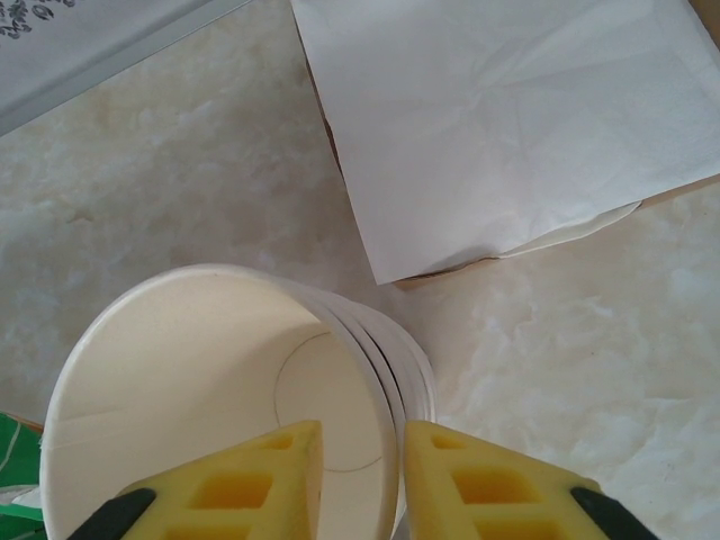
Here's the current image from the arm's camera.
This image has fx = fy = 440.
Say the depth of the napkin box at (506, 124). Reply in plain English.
Its depth is about 25.4 centimeters.
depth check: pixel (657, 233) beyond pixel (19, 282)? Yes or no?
no
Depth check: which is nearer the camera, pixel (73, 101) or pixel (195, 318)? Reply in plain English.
It looks like pixel (195, 318) is nearer.
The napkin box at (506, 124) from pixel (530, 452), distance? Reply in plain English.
About 19.7 centimeters.
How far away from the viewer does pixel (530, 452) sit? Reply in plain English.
About 26.8 centimeters.
